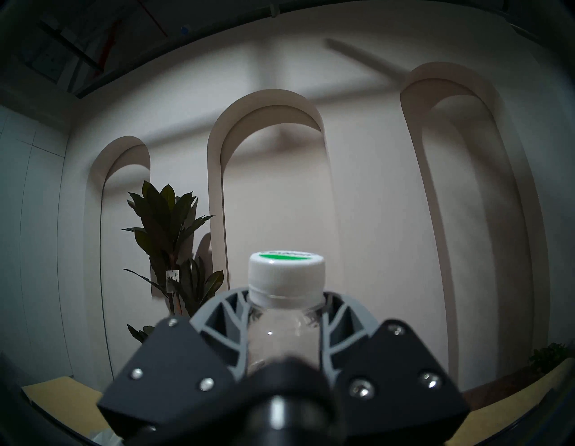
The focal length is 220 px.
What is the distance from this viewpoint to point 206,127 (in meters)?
1.508

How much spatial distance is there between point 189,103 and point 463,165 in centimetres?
203.2

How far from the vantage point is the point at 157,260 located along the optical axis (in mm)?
1143

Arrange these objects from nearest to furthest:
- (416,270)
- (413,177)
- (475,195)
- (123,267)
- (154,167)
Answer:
(416,270) < (413,177) < (475,195) < (154,167) < (123,267)

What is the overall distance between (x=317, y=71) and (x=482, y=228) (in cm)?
151.0

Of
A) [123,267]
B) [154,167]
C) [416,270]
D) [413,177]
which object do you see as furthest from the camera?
[123,267]

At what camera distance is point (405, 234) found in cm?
114.6

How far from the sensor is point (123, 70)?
183.4cm

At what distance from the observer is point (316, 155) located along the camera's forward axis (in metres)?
1.509

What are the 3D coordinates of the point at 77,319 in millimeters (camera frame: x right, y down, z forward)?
(-1825, 851, 1548)

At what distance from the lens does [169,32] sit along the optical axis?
116.06 inches

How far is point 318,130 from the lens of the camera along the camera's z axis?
5.036ft

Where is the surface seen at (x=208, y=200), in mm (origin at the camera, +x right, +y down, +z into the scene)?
(-496, -145, 1415)

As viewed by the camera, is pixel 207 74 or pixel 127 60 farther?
pixel 127 60

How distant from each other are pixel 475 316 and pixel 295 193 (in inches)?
55.34

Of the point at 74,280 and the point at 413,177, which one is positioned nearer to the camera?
the point at 413,177

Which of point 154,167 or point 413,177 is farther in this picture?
point 154,167

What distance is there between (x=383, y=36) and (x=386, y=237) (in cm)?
146.4

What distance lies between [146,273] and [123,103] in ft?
5.135

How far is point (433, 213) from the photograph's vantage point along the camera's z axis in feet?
4.288

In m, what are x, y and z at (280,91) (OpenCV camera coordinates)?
(-0.030, -0.913, 1.455)

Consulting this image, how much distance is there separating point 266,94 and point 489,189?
1674 mm

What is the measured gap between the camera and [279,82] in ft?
4.753
